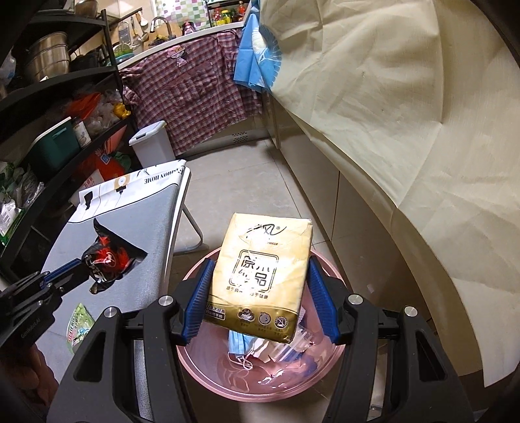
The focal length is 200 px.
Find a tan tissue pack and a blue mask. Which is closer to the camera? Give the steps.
Tan tissue pack: at (263, 277), depth ≈ 10.1 cm
Blue mask: at (239, 347), depth ≈ 32.9 cm
Compare the depths: 10.1 < 32.9
Closer to the camera: tan tissue pack
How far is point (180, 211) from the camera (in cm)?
38.1
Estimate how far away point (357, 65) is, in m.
0.129
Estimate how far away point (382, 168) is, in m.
0.130
